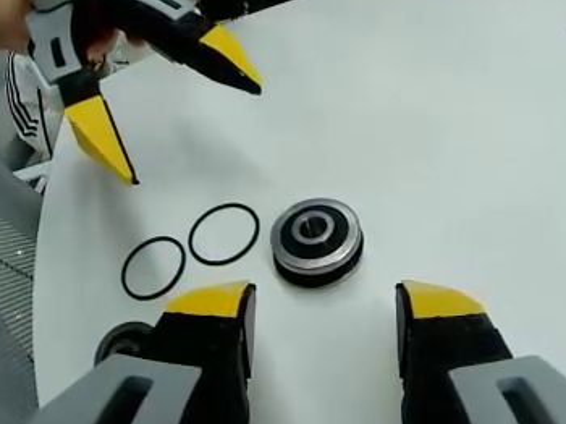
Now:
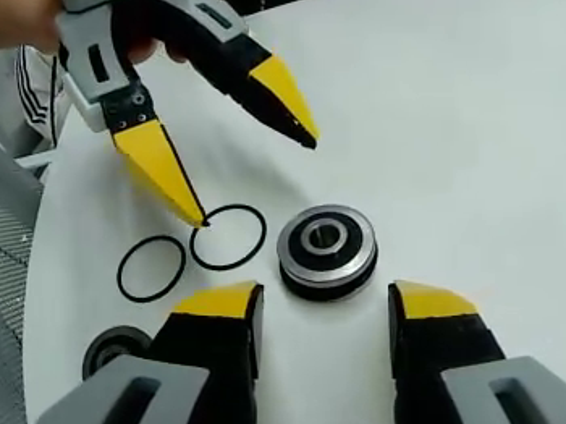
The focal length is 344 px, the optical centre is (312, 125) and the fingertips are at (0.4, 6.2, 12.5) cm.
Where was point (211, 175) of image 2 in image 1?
[203, 174]
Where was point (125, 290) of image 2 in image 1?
[129, 289]
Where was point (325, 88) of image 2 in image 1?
[309, 86]
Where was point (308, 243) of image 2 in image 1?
[298, 234]
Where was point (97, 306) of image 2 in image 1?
[104, 306]
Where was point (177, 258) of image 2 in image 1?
[177, 256]
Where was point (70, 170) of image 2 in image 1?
[65, 178]
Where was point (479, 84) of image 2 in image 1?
[458, 79]
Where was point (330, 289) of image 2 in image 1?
[321, 275]
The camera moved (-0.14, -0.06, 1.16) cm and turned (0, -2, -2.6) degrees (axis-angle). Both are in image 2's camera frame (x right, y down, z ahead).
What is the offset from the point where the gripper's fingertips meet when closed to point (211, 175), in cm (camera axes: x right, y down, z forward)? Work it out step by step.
Same point in image 1: (203, 174)
Lens distortion: small
With the camera's turn undone = (203, 174) rotated by (0, 2, 2.6) degrees = (214, 169)
Disparity in y = 169 - 175 = -6 px, too small to triangulate
Depth by eye ≈ 21.4 cm
Right of the camera ≈ -6.6 cm
Down from the camera ≈ 3.3 cm
From the fingertips = (right, down, depth) - fingertips = (-6.6, 3.3, 21.4) - (0.4, 6.2, 12.5) = (-7.0, -2.9, 8.9) cm
If I closed now, would that point be between the fingertips? no
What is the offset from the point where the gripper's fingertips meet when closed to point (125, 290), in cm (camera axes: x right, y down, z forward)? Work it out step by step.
Same point in image 1: (129, 289)
Lens distortion: too large to triangulate
Depth by eye ≈ 14.3 cm
Right of the camera ≈ -9.6 cm
Down from the camera ≈ 8.5 cm
From the fingertips = (right, down, depth) - fingertips = (-9.6, 8.5, 14.3) - (0.4, 6.2, 12.5) = (-10.0, 2.3, 1.8) cm
If I closed now, would that point be between the fingertips? no
